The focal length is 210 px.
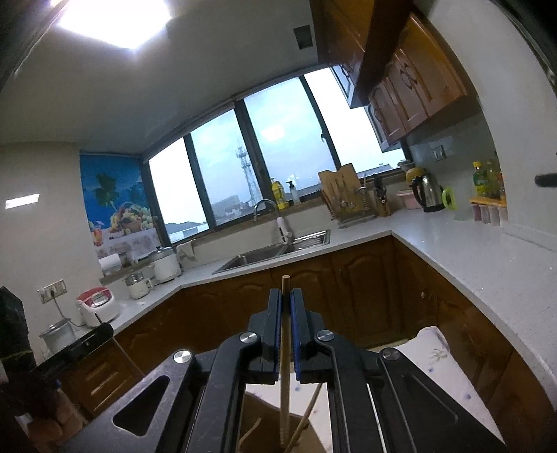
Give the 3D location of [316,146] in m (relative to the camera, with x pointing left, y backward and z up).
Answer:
(-0.299, -1.727, 0.806)

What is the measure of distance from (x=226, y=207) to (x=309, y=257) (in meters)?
1.15

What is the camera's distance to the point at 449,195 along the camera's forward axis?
71.2 cm

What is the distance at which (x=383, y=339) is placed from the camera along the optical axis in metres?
1.19

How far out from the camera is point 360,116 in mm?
1559

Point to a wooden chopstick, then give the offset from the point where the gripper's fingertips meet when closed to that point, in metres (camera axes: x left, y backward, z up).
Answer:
(284,379), offset (0.000, 0.024, -0.045)

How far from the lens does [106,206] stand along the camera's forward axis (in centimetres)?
151.5

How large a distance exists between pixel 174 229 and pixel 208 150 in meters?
0.94

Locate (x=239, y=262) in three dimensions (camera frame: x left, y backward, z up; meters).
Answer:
(0.328, -1.630, -0.183)

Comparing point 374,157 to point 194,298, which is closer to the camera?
point 194,298

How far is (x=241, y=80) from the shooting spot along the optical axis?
150.1 cm

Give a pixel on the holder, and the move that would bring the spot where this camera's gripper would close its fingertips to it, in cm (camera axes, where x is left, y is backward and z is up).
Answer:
[257, 417], offset (3.6, -9.2, -21.2)

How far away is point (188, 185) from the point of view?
2.04 meters

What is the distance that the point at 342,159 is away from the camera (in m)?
1.68

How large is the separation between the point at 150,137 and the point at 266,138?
1.28 meters

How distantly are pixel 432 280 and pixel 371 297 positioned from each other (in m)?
0.61

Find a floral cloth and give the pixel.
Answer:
(449,369)

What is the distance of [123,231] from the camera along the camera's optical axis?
166.8 centimetres

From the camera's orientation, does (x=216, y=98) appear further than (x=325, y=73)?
Yes

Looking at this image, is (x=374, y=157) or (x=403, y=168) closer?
(x=403, y=168)
